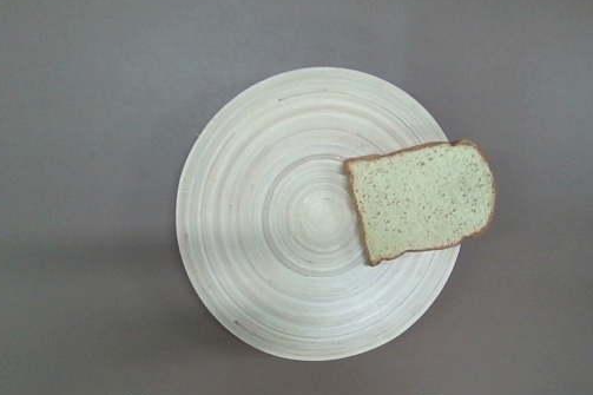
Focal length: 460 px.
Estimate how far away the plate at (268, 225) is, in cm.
47.3
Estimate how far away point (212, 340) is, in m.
0.500
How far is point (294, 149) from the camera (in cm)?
46.4
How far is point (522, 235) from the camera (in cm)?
54.7
